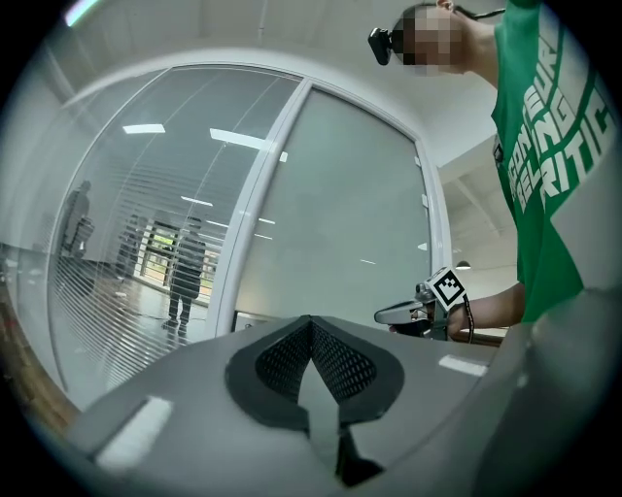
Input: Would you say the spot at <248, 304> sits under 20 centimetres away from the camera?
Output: No
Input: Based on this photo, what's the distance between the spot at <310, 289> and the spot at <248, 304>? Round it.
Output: 20 centimetres
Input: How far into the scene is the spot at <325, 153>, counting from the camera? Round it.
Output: 58 centimetres
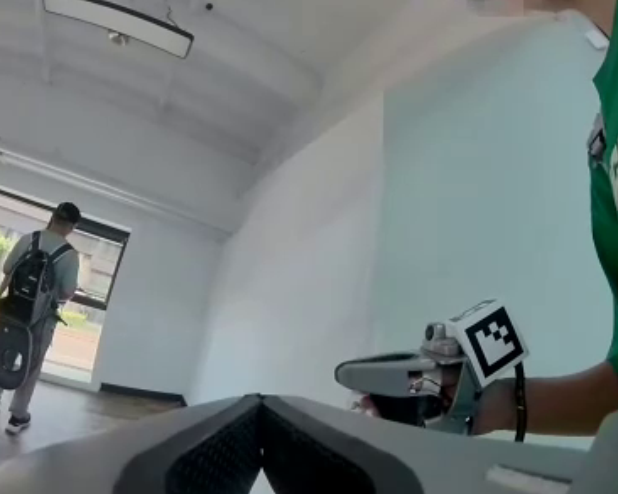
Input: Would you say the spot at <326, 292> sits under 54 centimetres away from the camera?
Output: No
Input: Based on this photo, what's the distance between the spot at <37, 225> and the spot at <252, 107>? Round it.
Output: 274 centimetres
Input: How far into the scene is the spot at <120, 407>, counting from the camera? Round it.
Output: 173 centimetres
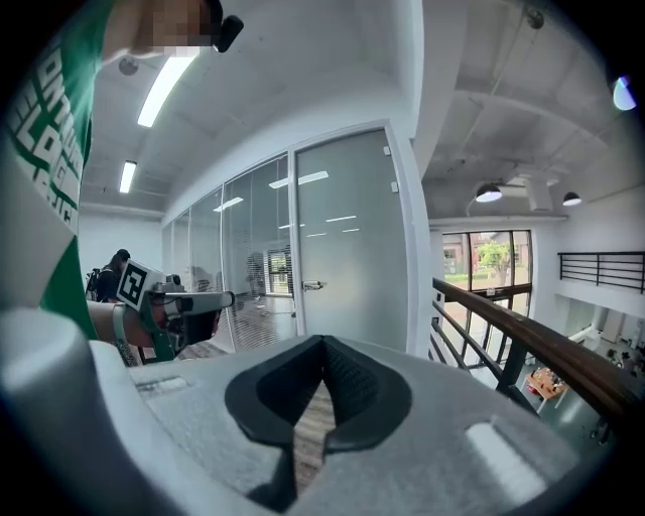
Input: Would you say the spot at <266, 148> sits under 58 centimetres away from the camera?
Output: No
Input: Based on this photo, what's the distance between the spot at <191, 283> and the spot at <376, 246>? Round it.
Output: 275 centimetres
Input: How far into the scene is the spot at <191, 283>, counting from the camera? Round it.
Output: 199 centimetres
